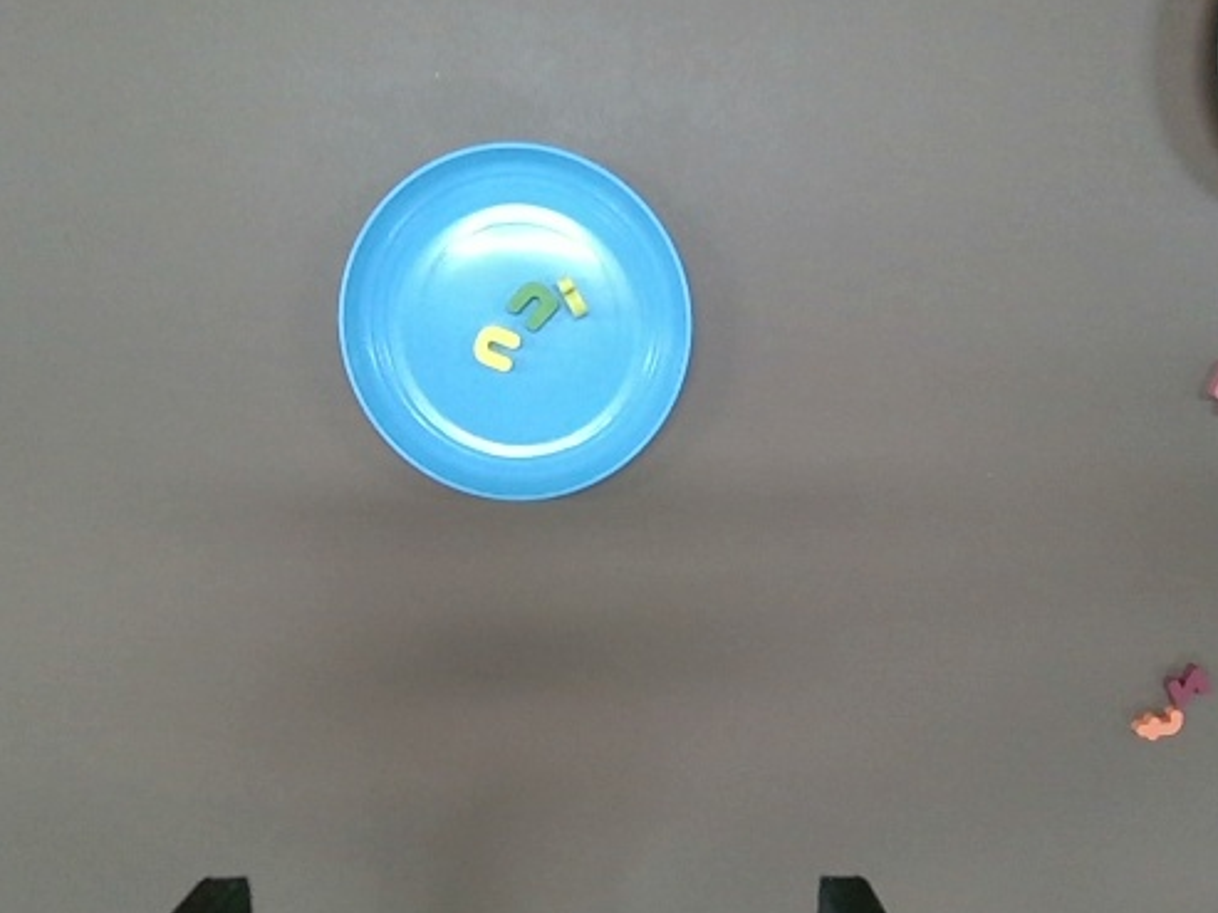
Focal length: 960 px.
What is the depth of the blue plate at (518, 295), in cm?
53.2
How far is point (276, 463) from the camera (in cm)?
57.8
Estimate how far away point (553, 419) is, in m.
0.568
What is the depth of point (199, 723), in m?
0.621
